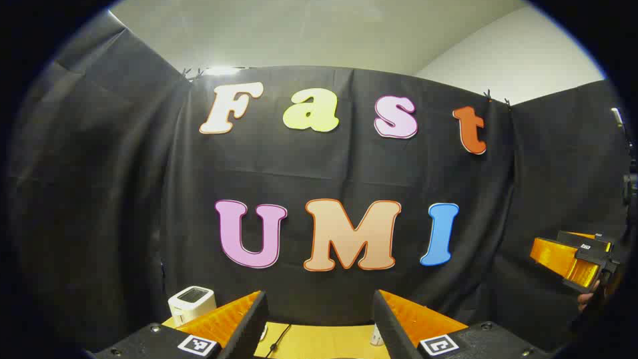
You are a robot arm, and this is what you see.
Depth to the yellow table @ (x=327, y=340), please.

~58.2 centimetres.

How far back from the lens is the point at (x=189, y=155)?

~80.6 centimetres.

need distance the point at (x=283, y=231) to the yellow table @ (x=327, y=340)

~52.0 centimetres.

does the point at (x=414, y=323) sit closer to the lens than the point at (x=283, y=231) does
Write 1 for yes and 0 for no.

1

what is distance of the point at (x=228, y=197) to the camera

~77.3 centimetres.

How far does the point at (x=145, y=261) lie from the point of view of this shot?

~64.6 centimetres.

If I'm looking through this camera, how far away is the point at (x=173, y=293)?

~69.5 centimetres.

